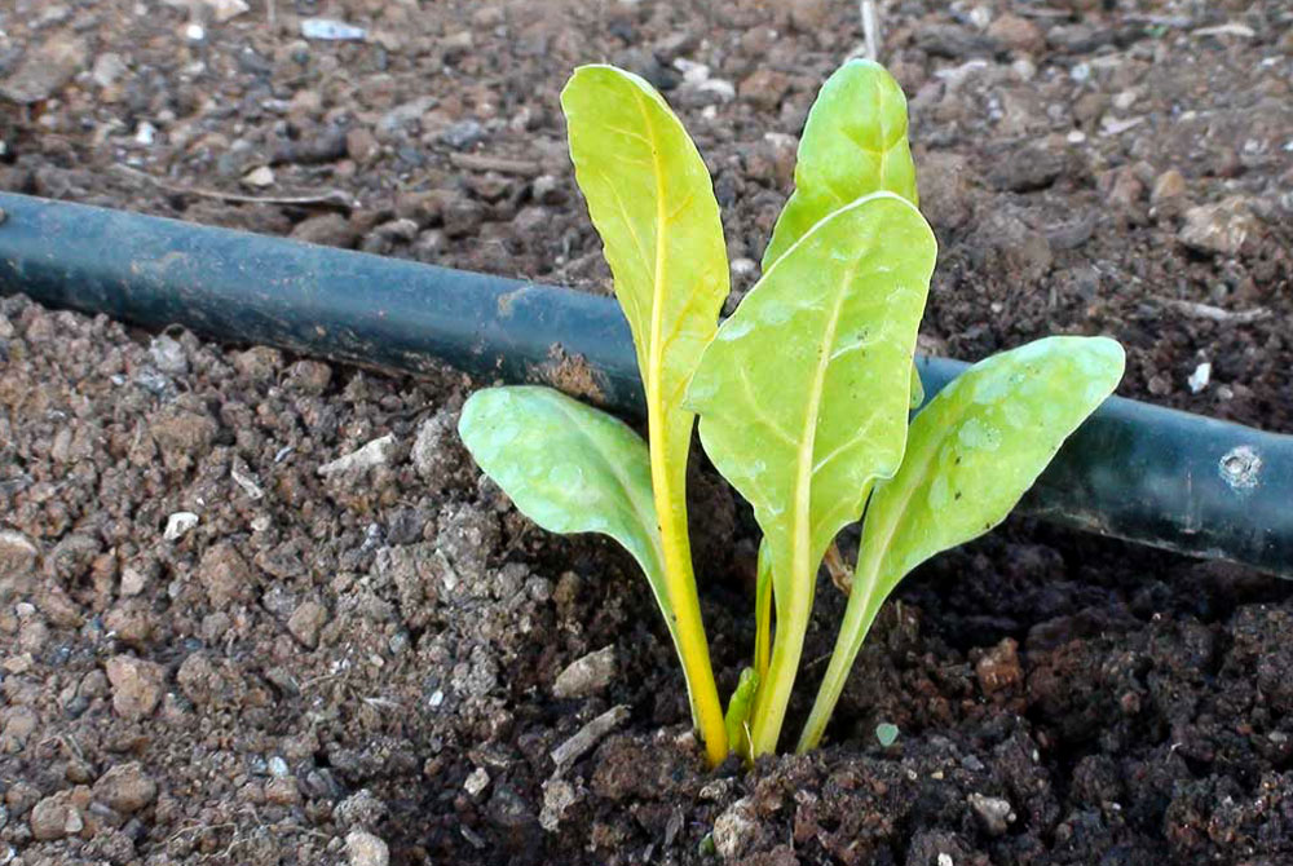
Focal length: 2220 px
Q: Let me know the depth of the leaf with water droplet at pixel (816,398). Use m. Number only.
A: 0.283
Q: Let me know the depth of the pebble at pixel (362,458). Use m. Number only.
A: 0.364
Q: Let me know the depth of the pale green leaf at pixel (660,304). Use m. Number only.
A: 0.288
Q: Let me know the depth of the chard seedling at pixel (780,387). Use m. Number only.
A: 0.281
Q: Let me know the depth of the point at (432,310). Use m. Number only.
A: 0.376
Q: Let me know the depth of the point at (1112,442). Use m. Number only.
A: 0.332
